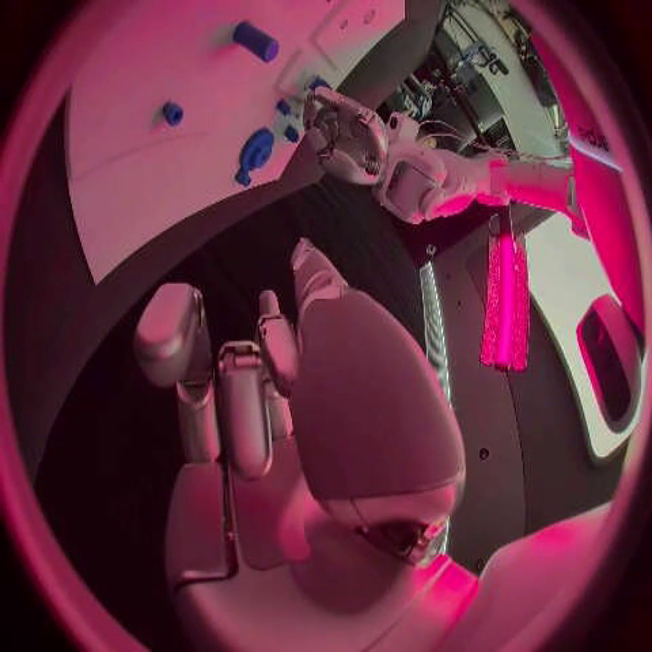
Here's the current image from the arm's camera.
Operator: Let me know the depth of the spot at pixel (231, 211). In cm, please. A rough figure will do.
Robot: About 33 centimeters from the camera.
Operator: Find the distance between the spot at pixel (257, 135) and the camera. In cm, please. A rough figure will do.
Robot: The camera is 19 centimeters from the spot at pixel (257, 135).
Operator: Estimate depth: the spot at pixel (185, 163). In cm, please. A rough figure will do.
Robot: 13 centimeters or so.
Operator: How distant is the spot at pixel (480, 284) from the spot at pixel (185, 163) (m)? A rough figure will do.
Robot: About 2.29 meters apart.
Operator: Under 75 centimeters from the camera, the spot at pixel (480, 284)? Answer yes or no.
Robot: no
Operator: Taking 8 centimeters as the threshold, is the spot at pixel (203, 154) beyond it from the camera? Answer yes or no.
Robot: yes
